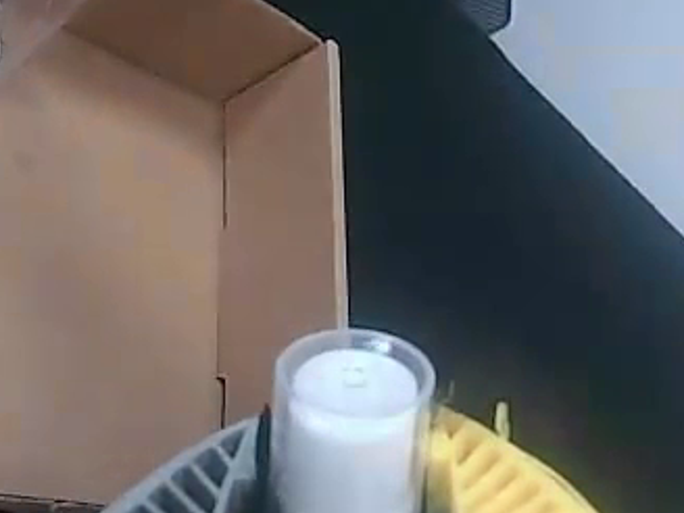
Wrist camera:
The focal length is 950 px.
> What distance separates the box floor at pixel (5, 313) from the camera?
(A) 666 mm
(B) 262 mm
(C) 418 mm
B
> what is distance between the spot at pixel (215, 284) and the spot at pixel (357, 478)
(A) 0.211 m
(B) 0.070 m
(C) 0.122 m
A
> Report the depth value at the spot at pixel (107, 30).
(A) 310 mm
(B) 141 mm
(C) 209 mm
A
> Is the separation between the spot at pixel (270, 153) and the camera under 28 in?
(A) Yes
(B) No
A
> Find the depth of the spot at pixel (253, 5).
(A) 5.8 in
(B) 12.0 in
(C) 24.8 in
B
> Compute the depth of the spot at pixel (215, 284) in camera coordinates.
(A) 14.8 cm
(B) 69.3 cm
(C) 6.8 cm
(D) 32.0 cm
D
